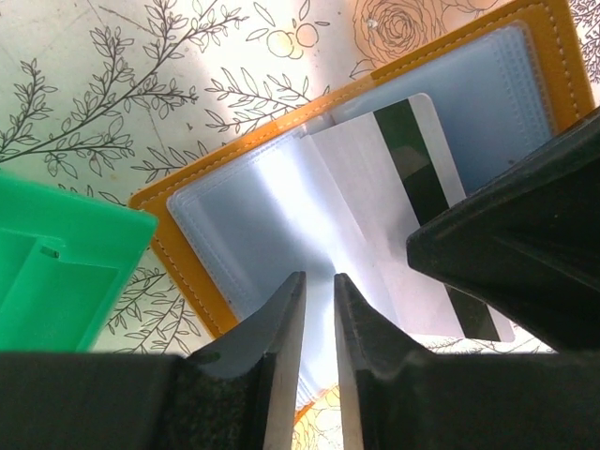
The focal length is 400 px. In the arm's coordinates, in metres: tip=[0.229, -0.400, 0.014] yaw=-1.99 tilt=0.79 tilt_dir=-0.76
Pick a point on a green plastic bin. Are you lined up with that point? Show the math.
Green plastic bin: pixel (35, 247)
Spot straight below the gripper: (316, 277)
Offset right in the image ~ -0.078 m
Offset up in the image ~ 0.023 m
Image right, in the arm's axes = (cos(yaw), sin(yaw)) = (cos(-1.99), sin(-1.99)) = (-0.407, -0.913)
Image up, in the arm's axes = (-sin(yaw), cos(yaw)) = (0.913, -0.407)
Move = offset right * image right + offset up * image up = -0.078 * (-0.407, -0.913) + 0.023 * (0.913, -0.407) = (0.053, 0.062) m
Goal = tip + move = (0.229, -0.400) + (0.053, 0.062) = (0.282, -0.338) m
Length of the move = sqrt(0.053**2 + 0.062**2) = 0.082 m
Lined up (within 0.02 m)? 0.082 >= 0.02, so no
